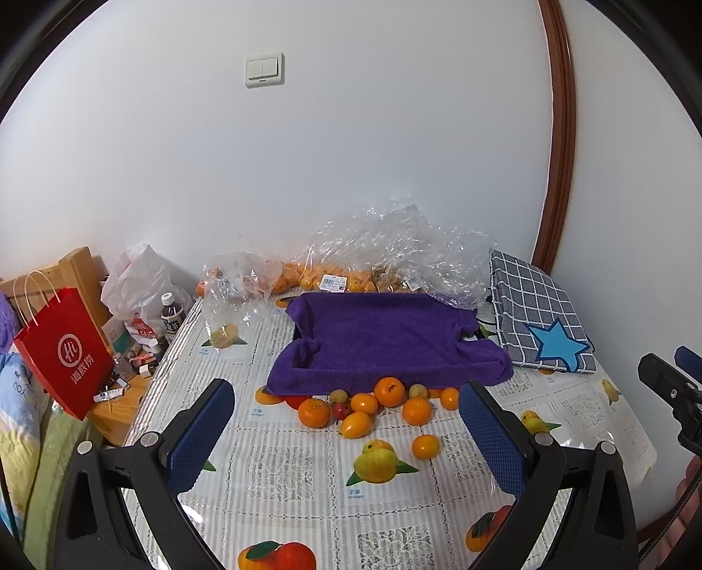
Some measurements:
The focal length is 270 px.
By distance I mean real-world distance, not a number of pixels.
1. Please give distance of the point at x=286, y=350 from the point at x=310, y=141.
0.460 m
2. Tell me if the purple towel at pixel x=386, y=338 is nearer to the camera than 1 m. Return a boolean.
true
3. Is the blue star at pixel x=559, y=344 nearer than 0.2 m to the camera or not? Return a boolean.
false
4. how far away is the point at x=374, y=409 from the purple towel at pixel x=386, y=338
0.162 m
